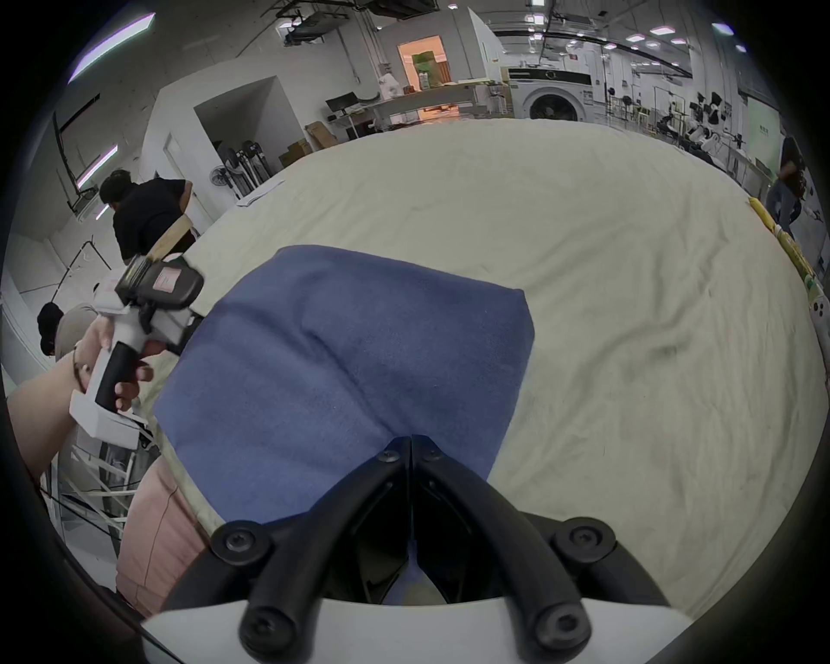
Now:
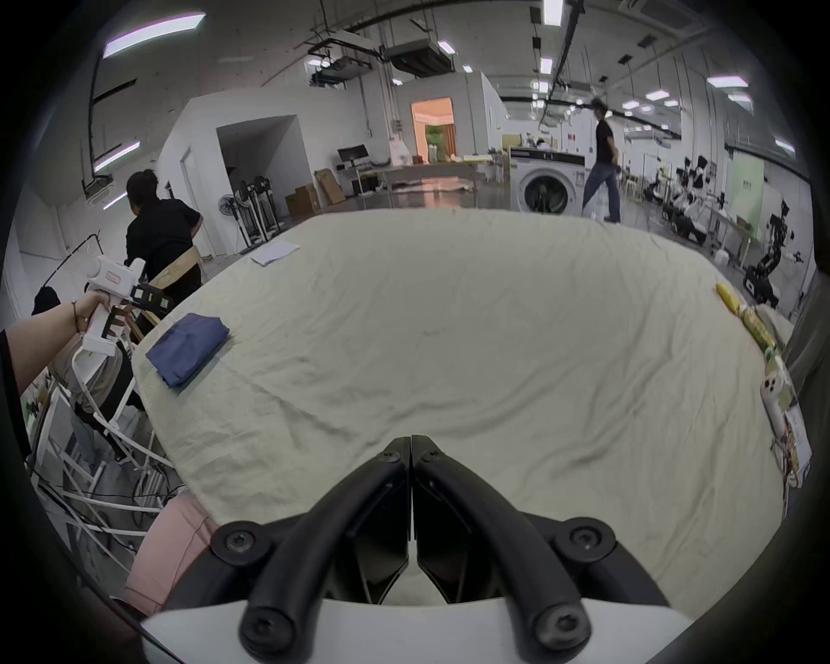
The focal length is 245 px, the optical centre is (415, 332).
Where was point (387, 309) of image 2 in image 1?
[371, 200]
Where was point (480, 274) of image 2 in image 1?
[484, 157]
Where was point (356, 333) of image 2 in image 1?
[333, 227]
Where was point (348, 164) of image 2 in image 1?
[339, 113]
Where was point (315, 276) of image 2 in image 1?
[297, 196]
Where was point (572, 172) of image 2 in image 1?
[578, 90]
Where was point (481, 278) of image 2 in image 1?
[486, 159]
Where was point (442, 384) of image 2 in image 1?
[440, 256]
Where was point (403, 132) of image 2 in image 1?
[392, 73]
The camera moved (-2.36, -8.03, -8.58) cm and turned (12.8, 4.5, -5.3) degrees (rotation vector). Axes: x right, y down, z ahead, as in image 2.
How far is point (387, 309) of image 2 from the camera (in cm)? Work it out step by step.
Match in image 1: (371, 200)
Lens distortion: too large to triangulate
Estimated depth: about 42.6 cm
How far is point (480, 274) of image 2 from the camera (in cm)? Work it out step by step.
Match in image 1: (484, 157)
Lens distortion: too large to triangulate
Estimated depth: about 47.8 cm
